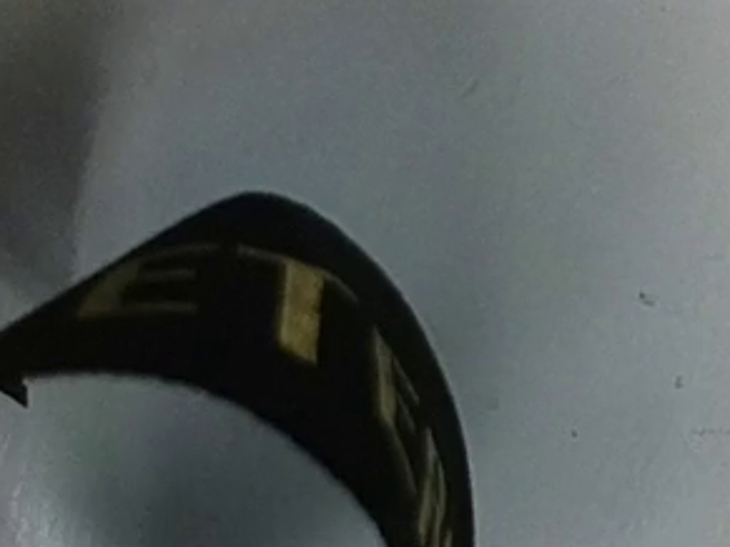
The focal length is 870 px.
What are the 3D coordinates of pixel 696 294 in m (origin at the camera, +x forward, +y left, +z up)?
(0.137, -0.055, -0.003)

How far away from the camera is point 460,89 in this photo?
0.438ft

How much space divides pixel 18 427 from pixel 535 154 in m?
0.092

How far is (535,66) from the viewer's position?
135 millimetres

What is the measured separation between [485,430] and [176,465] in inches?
1.92

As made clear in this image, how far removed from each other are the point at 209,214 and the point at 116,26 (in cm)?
3.3

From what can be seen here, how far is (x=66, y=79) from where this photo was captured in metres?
0.127

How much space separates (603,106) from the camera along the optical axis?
136 mm

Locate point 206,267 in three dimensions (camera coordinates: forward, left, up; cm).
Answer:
(13.0, 2.4, 0.1)

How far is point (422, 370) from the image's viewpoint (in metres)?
0.134

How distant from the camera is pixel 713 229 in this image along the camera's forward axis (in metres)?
0.138

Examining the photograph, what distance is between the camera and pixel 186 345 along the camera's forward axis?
0.424 feet

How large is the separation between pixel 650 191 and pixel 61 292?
0.311 ft

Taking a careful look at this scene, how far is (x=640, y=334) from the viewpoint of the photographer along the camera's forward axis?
136 millimetres

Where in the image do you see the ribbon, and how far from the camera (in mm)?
[410, 495], 132 mm
